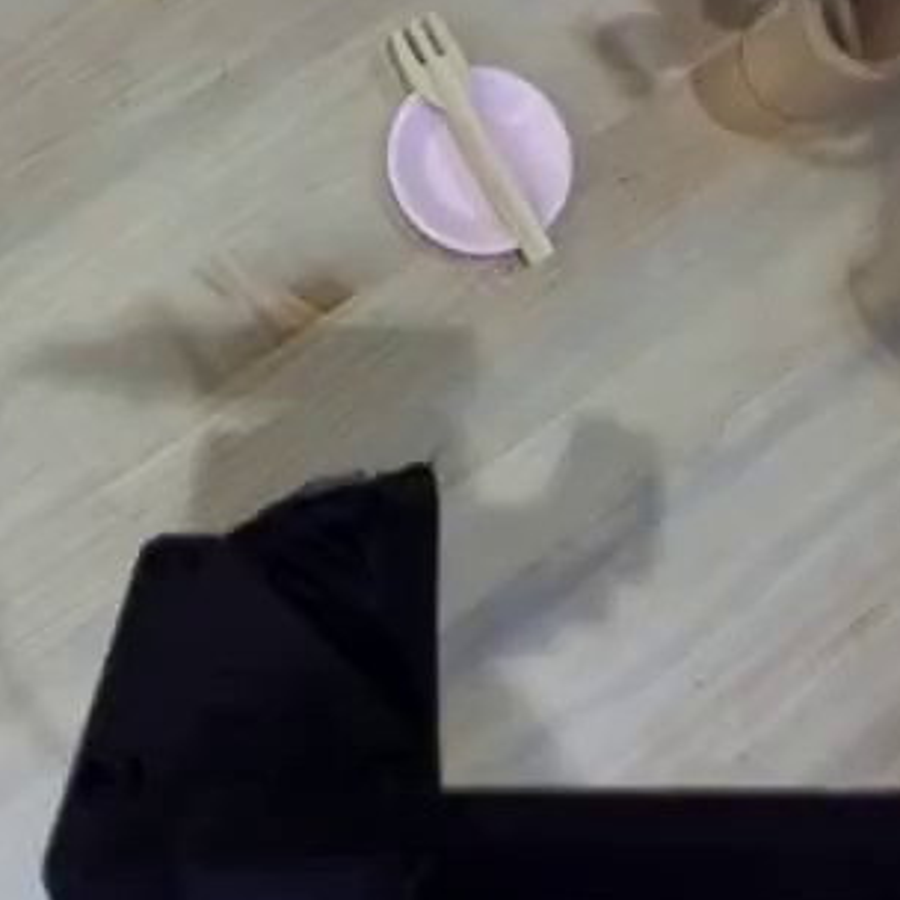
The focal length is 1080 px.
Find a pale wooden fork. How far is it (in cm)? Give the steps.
Location: (430, 60)
Opposite edges: (411, 21), (531, 262)
Span in pixels = sqrt((531 - 411)**2 + (262 - 21)**2) = 269 px
Real span ~ 11.4 cm
Depth = focal length * real span / span in pixels = 1080 * 11.4 / 269 = 45.8 cm
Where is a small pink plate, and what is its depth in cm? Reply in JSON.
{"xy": [436, 193], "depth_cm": 45.5}
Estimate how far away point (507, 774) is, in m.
0.46
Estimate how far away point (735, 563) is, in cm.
48.0
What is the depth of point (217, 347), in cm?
44.4
